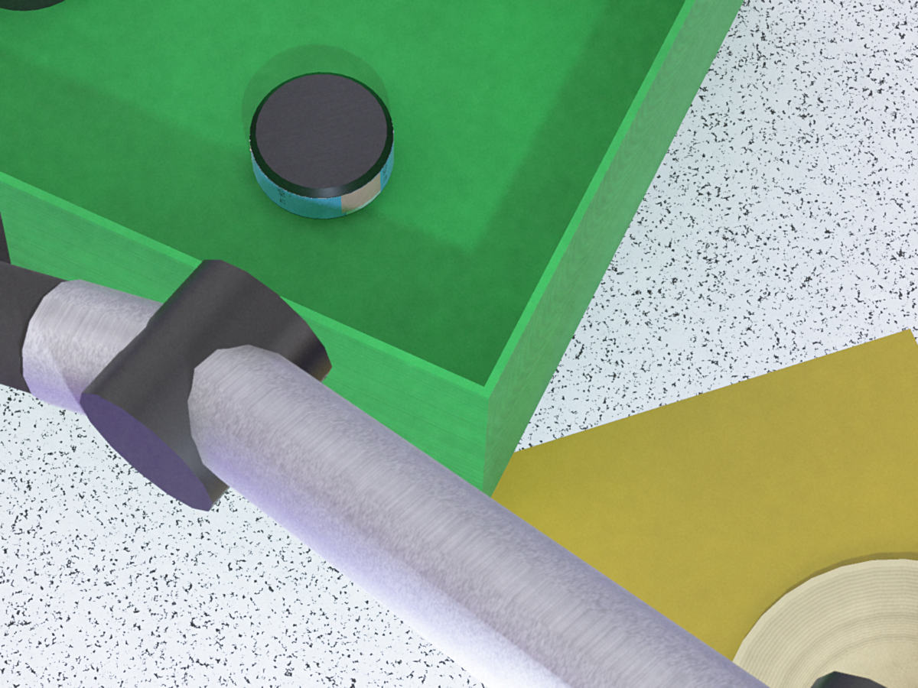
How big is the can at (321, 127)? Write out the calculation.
Actual size ≈ 8.8 cm
Opposite edges: (321, 72), (321, 219)
Apparent size = 219 - 72 = 147 px
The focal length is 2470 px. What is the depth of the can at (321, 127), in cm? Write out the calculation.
Depth = focal length × actual size / apparent size = 2470 × 8.8 / 147 = 147.9 cm
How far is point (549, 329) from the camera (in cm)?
134.0
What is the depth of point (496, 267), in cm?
145.6
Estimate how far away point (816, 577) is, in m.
1.363
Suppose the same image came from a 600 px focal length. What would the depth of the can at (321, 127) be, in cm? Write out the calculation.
Depth = focal length × actual size / apparent size = 600 × 8.8 / 147 = 35.9 cm
